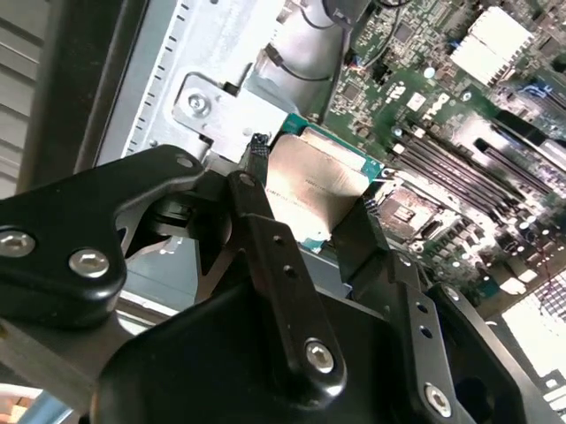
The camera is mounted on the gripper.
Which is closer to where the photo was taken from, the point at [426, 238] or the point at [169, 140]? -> point at [169, 140]
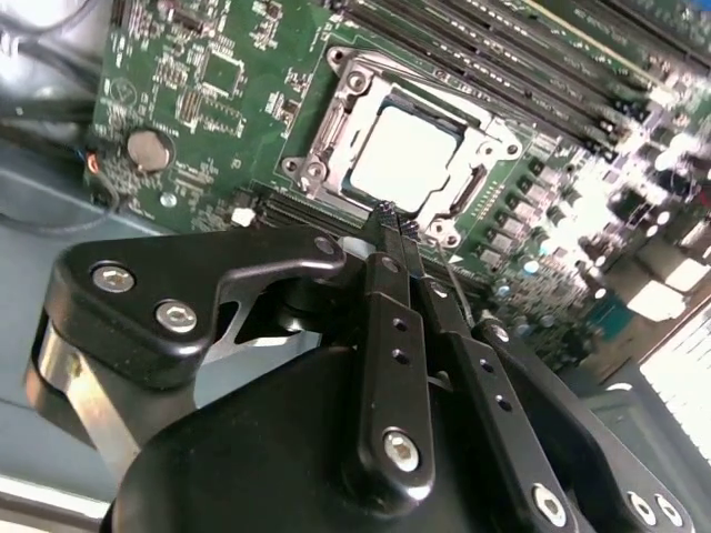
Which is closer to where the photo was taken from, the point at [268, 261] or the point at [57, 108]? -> point at [268, 261]
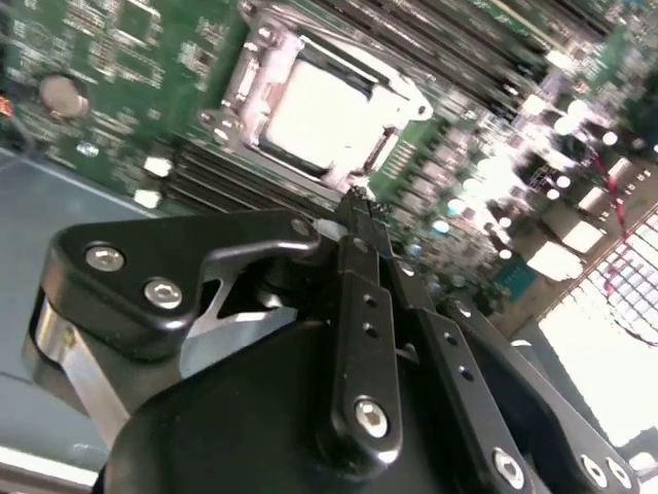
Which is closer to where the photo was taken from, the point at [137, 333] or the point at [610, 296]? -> point at [137, 333]
